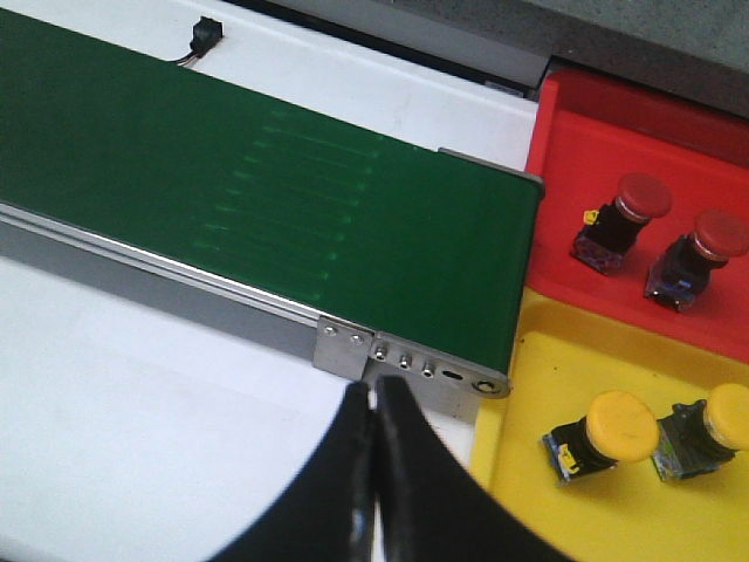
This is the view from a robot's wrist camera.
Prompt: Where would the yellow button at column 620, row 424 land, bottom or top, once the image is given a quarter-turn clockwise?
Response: Bottom

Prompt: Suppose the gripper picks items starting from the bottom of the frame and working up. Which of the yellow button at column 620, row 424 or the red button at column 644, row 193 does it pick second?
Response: The red button

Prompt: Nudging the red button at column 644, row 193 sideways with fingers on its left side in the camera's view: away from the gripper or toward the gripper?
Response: Away from the gripper

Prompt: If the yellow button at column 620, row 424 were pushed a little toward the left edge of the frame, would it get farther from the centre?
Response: No

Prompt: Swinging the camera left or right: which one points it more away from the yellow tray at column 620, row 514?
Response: Left

